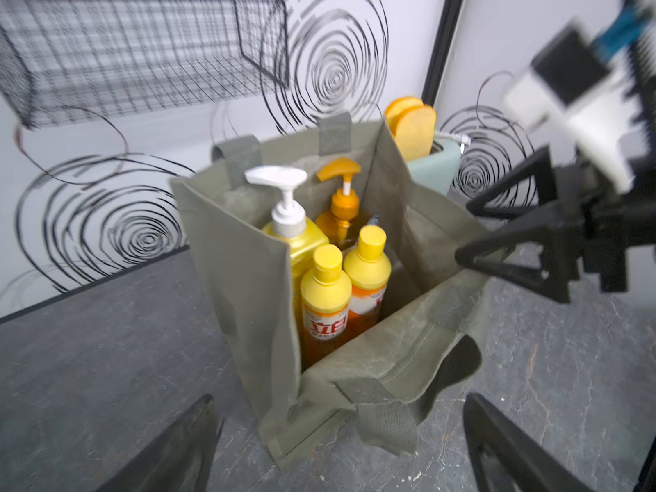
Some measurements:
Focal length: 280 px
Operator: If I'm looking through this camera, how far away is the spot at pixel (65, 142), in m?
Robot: It's about 0.432m away.
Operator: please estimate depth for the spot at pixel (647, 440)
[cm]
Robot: 36.5cm, roughly.
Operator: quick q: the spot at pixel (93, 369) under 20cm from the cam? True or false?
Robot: false
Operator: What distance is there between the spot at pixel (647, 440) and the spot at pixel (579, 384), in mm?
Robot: About 90mm.
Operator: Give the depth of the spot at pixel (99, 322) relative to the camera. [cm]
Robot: Roughly 47.2cm from the viewpoint.
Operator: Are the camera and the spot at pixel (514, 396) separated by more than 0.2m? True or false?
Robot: true
